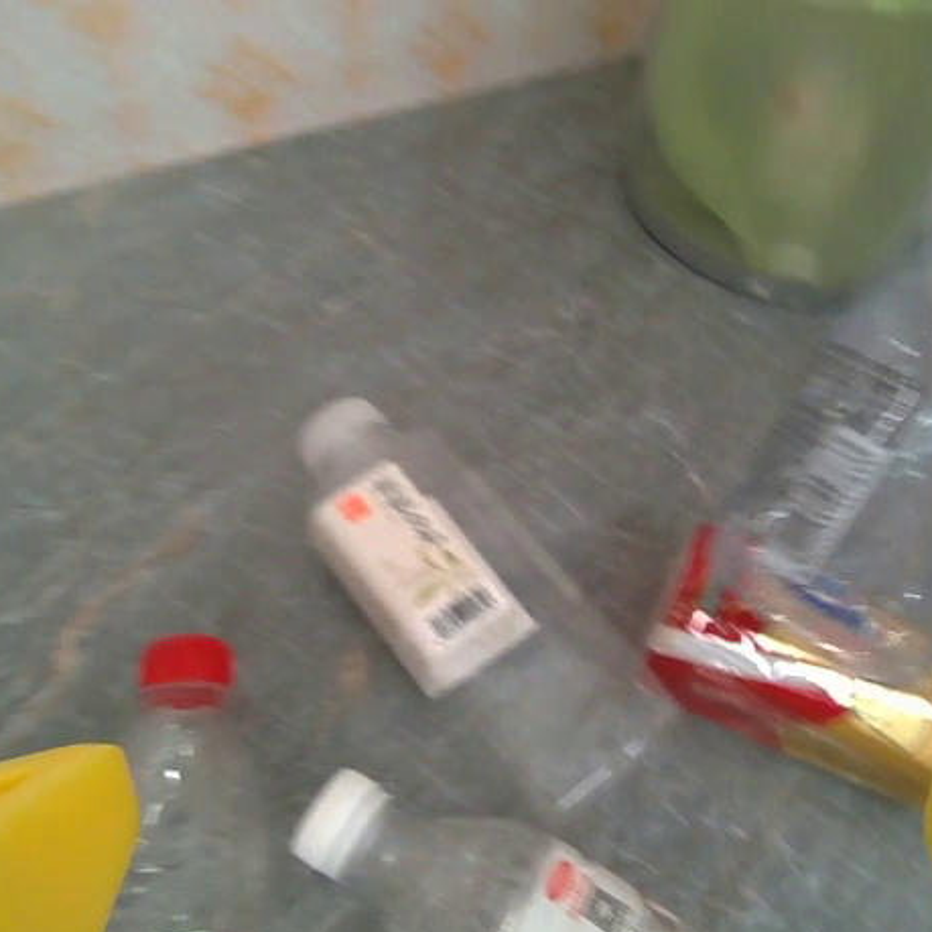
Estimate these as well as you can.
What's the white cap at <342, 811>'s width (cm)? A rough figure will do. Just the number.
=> 2
